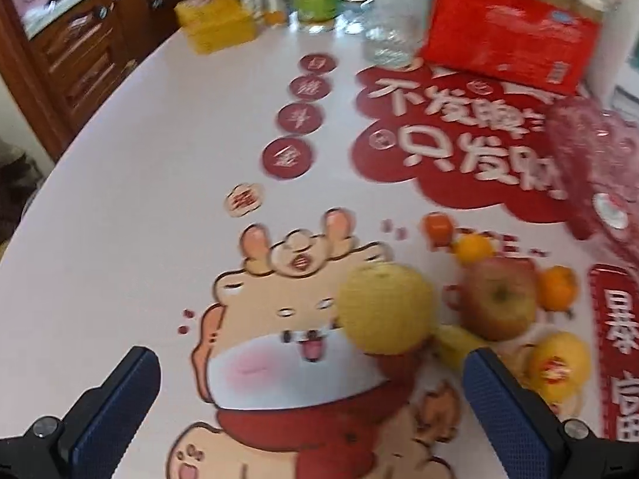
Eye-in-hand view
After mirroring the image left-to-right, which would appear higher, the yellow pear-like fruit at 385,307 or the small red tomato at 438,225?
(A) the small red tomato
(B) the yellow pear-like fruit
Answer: A
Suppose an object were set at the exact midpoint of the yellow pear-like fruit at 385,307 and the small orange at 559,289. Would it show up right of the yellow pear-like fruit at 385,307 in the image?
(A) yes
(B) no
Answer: A
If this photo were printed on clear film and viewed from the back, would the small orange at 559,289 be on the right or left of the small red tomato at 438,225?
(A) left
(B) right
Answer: A
